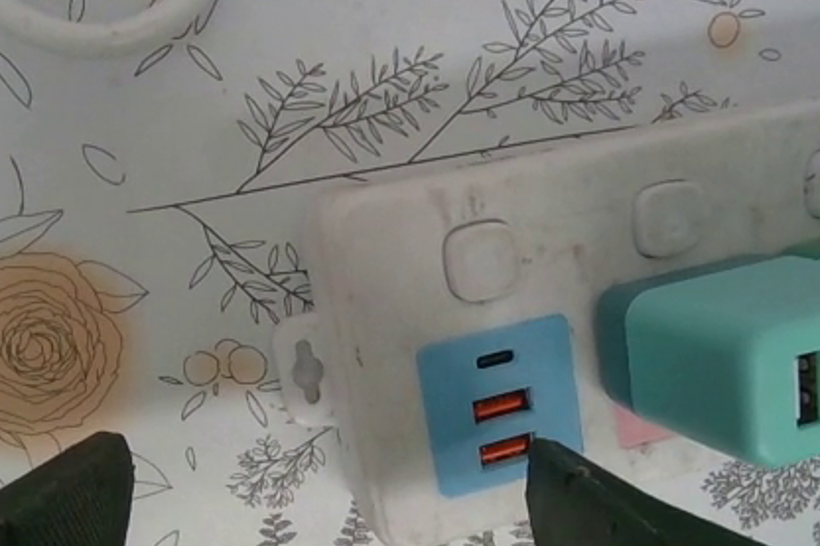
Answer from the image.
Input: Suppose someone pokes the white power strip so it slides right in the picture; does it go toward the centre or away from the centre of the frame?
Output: away from the centre
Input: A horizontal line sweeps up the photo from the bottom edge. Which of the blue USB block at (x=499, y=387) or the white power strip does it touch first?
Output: the blue USB block
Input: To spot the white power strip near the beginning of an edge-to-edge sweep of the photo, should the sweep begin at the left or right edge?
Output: right
